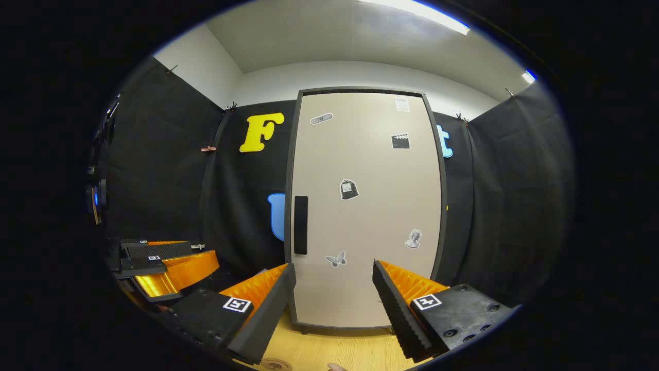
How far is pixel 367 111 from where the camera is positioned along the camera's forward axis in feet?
1.25

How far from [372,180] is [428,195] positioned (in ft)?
0.44

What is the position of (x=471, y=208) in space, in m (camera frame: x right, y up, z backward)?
(1.031, -0.160, -0.875)

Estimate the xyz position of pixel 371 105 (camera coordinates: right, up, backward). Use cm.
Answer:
(10.8, 25.5, -38.0)

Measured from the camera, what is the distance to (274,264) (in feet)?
2.80

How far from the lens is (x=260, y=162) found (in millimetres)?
916

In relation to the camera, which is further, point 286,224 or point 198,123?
point 198,123

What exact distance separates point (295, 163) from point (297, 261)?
10.94 inches

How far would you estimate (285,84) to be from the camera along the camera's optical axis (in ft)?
3.51

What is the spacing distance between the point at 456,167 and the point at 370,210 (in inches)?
39.97

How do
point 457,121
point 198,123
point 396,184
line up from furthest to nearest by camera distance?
point 457,121 → point 198,123 → point 396,184

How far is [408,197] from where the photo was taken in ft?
1.10

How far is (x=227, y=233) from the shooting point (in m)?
0.85

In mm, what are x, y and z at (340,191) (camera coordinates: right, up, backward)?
(21, -6, -366)

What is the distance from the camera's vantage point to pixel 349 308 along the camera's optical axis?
0.33 meters

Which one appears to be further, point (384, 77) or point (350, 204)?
point (384, 77)

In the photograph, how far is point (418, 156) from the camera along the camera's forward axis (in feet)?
1.11

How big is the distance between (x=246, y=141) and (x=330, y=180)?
0.85 metres

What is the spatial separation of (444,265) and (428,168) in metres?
1.03

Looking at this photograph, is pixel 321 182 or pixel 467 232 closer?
pixel 321 182

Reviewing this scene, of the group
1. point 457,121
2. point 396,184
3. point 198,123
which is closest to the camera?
point 396,184

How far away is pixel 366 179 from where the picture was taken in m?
0.36

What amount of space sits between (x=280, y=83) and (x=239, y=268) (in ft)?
5.31
